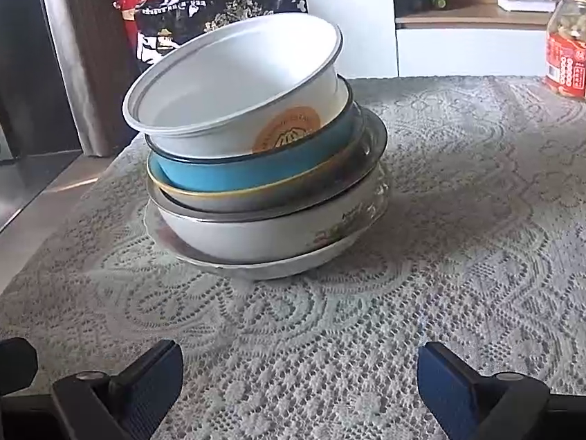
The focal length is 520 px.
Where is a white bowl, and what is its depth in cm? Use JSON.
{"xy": [284, 237], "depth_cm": 31.3}
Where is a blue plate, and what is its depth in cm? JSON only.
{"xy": [227, 174], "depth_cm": 29.6}
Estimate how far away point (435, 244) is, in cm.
37.1
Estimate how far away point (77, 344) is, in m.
0.325
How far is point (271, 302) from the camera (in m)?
0.343
